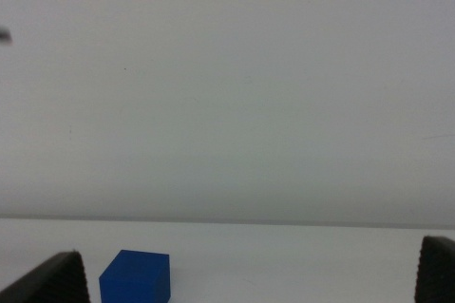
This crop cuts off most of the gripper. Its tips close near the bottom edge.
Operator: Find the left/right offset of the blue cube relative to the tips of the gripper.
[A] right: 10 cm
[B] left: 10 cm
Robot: B
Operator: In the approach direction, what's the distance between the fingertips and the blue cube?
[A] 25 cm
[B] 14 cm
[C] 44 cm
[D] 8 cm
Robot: A
